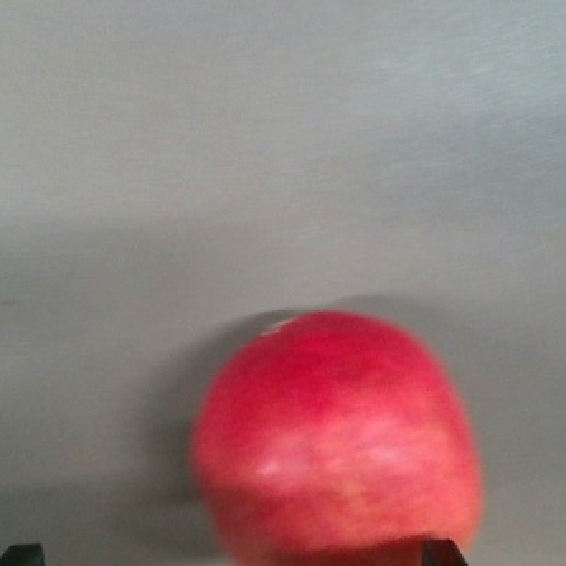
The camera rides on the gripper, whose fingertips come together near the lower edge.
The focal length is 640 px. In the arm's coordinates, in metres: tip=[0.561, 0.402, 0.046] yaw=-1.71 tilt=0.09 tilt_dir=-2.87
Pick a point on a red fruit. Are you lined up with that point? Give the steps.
Red fruit: at (335, 454)
Going straight down, the gripper lands at: (234, 539)
Gap right in the image ≈ 0.026 m
Gap up in the image ≈ 0.026 m
Image right, in the arm's axes = (cos(yaw), sin(yaw)) = (cos(-1.71), sin(-1.71)) = (-0.139, -0.990)
Image up, in the arm's axes = (-sin(yaw), cos(yaw)) = (0.990, -0.139)
Move = gap right · image right + gap up · image up = 0.026 · (-0.139, -0.990) + 0.026 · (0.990, -0.139) = (0.022, -0.029) m
Target = tip + move = (0.561, 0.402) + (0.022, -0.029) = (0.583, 0.373) m
Distance to move = √(0.022² + (-0.029)²) = 0.036 m
Lined up (within 0.02 m)? 0.036 ≥ 0.02, so no
